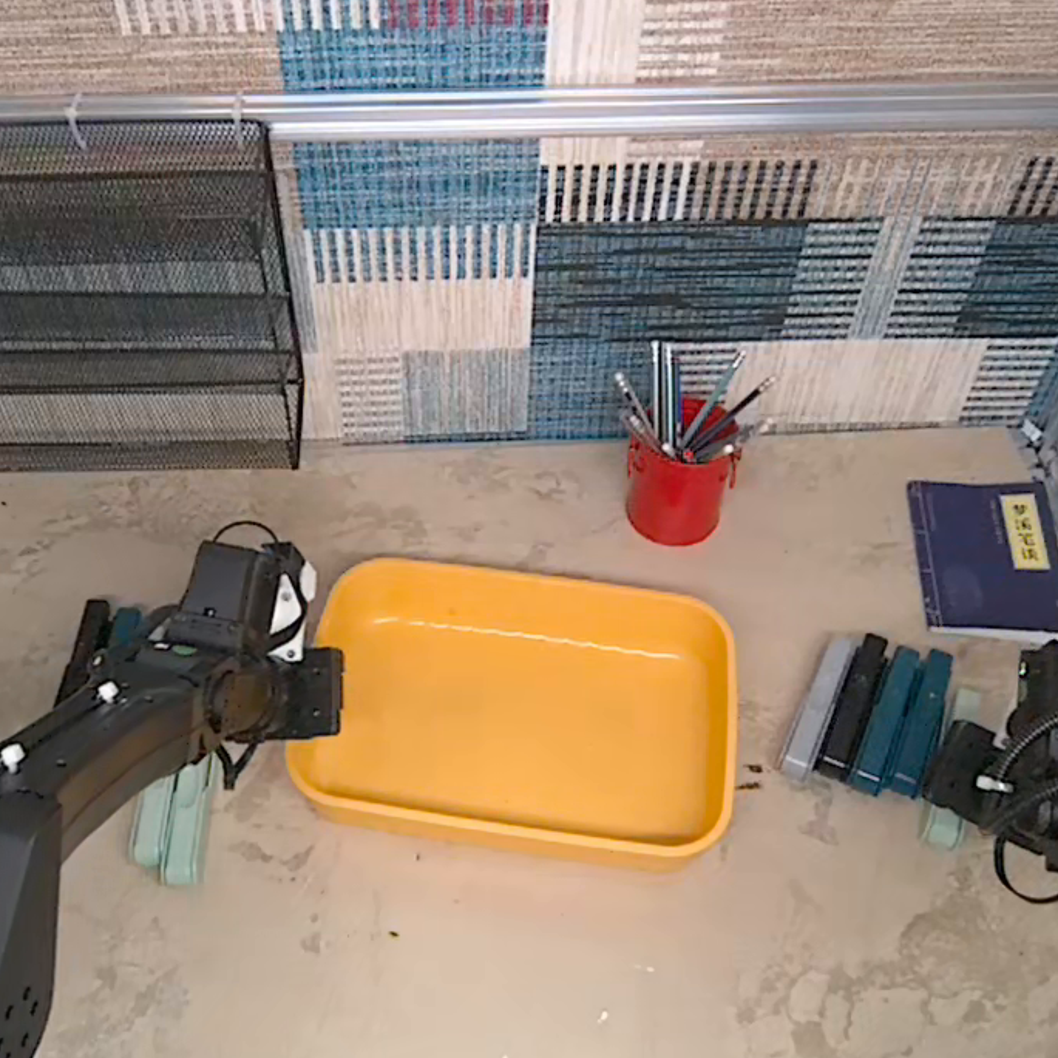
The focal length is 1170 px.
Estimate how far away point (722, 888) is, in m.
0.94
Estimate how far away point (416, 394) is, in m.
1.22
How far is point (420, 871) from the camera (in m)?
0.94
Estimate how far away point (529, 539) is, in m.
1.16
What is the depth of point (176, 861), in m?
0.92
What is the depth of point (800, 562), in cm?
113.5
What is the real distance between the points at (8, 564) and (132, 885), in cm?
37.9
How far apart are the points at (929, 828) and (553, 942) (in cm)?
31.3
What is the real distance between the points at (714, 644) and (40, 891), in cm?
64.8
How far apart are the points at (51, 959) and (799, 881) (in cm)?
61.8
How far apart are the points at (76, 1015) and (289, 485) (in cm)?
54.4
